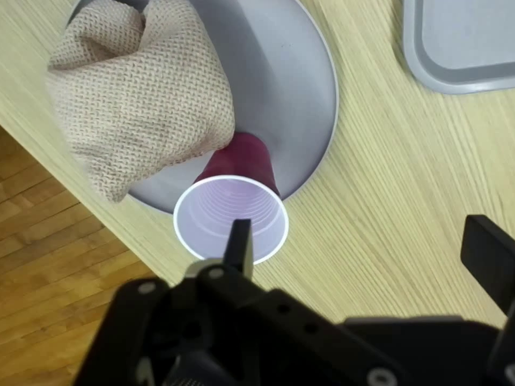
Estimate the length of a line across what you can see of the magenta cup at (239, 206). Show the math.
Physical span: about 8.6 cm
Endpoints: (199, 176), (284, 241)
Span in pixels = sqrt((284 - 199)^2 + (241 - 176)^2) = 107 px
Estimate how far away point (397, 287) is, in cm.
51.0
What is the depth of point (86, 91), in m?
0.294
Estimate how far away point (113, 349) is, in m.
0.084
